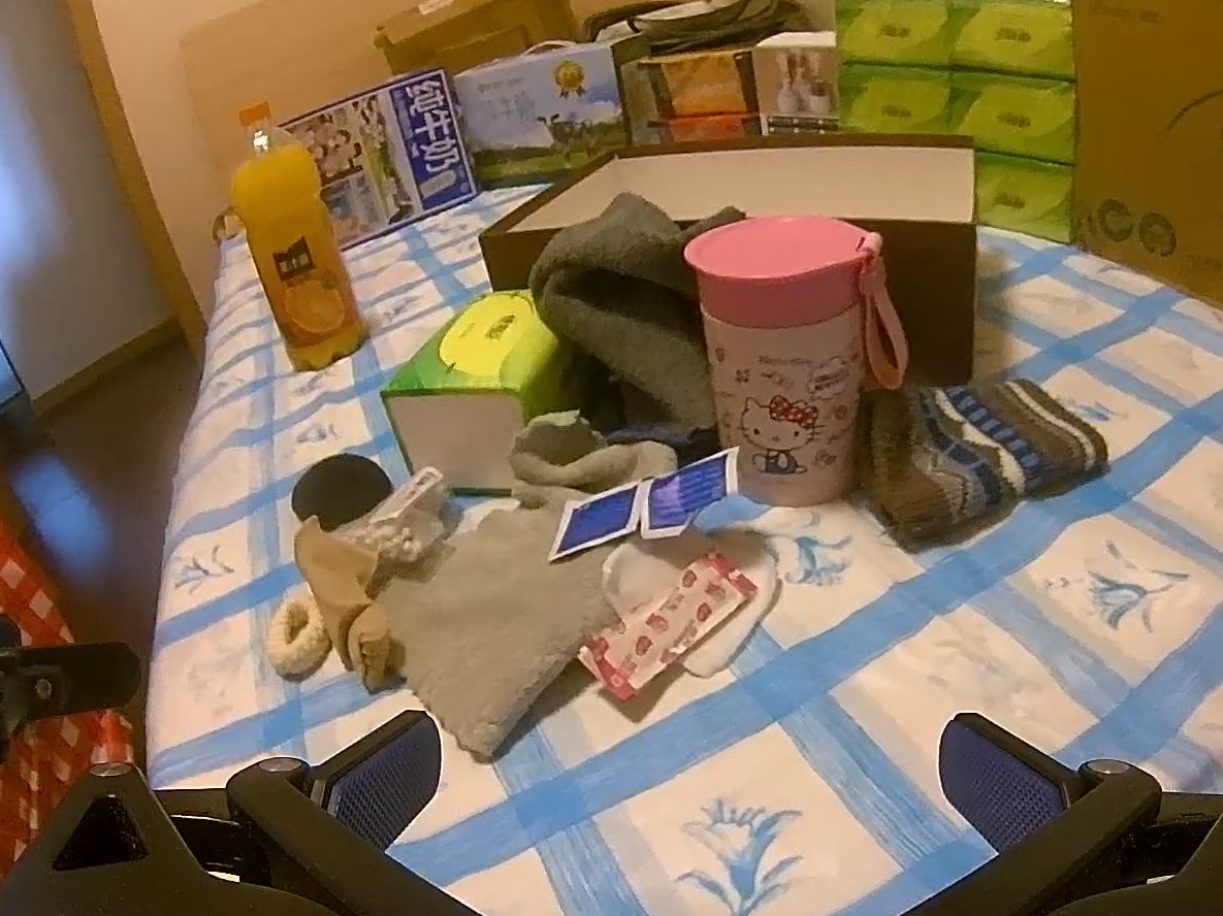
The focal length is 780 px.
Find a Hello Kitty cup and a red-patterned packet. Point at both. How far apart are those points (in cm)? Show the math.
Hello Kitty cup: at (792, 293), depth: about 34.1 cm
Red-patterned packet: at (653, 638), depth: about 33.9 cm
Offset across the image: about 16.8 cm
Depth offset = 34.1 - 33.9 = 0.2 cm
Distance = sqrt(offset across the image^2 + depth offset^2) = sqrt(16.8^2 + 0.2^2) = 16.8 cm
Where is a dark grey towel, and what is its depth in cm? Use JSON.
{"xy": [614, 288], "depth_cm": 43.7}
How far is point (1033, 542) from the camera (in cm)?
36.6
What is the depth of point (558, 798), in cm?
30.2
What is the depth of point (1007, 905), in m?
0.061
